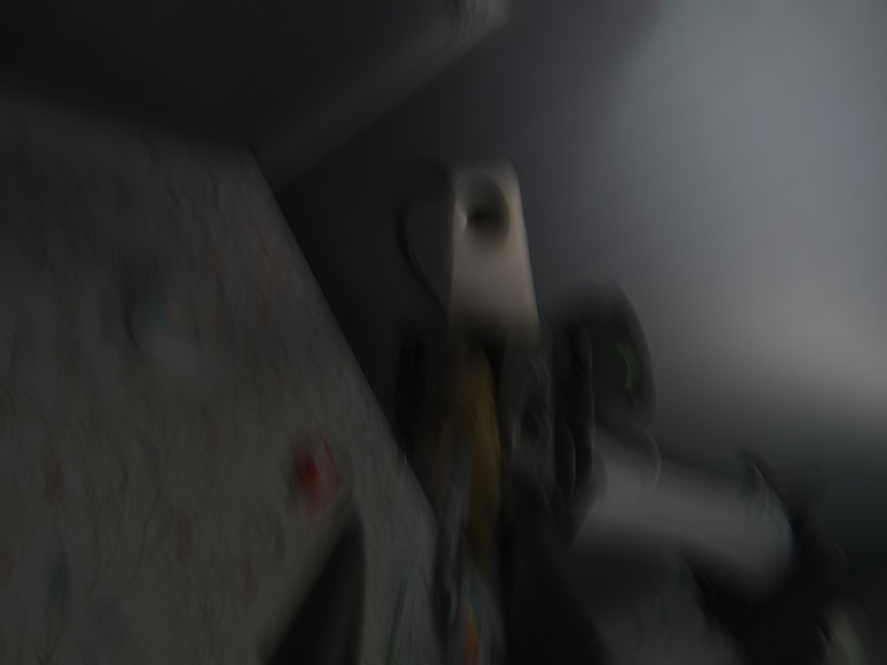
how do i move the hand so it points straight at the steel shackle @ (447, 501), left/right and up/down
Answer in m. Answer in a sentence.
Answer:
Move the gripper 0.005 metres right and 0.000 metres up.
